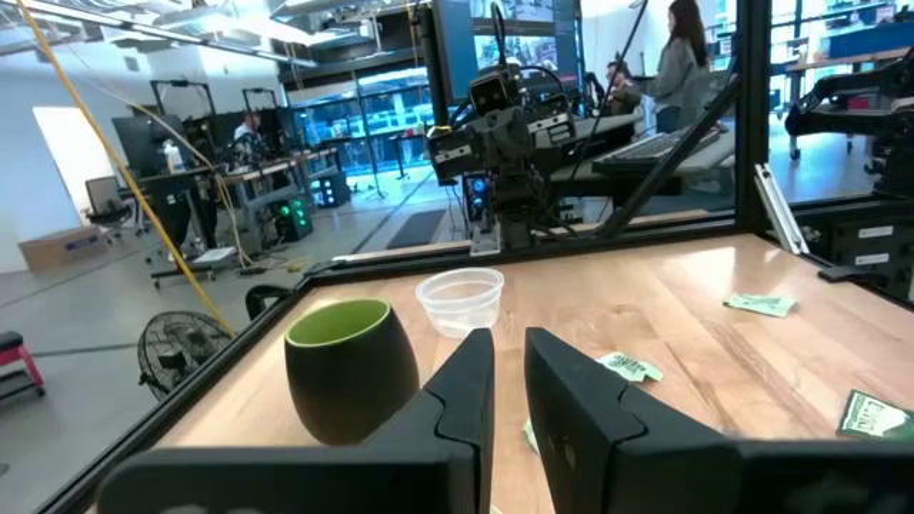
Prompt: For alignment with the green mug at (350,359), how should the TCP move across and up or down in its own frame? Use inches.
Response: left 3.5 in, down 4.9 in

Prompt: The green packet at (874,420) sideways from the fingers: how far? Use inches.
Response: right 10.7 in

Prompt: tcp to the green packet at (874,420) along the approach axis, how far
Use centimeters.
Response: 16.1 cm

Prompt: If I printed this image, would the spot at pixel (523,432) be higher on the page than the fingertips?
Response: no

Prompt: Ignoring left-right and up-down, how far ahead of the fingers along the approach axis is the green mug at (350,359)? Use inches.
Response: 7.6 in

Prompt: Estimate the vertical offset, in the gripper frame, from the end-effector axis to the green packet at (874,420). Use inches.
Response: down 6.0 in

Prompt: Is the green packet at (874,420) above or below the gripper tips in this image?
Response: below

